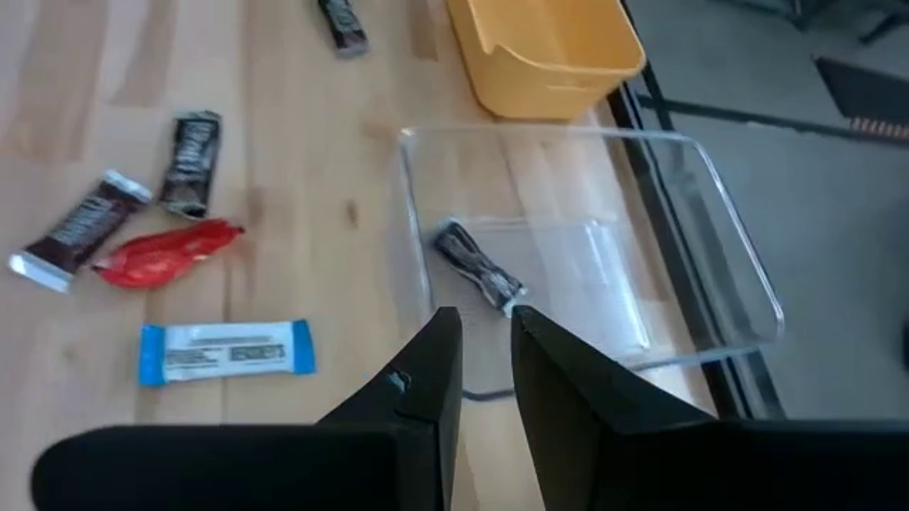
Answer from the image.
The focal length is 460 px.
[request] Which one is farther, camera-wise: the yellow bin @ (550, 50) or the bright red candy @ (152, 260)?
[reply] The yellow bin
[request] I'm about to grab the bright red candy @ (152, 260). How wide is it?
[reply] Approximately 0.028 m
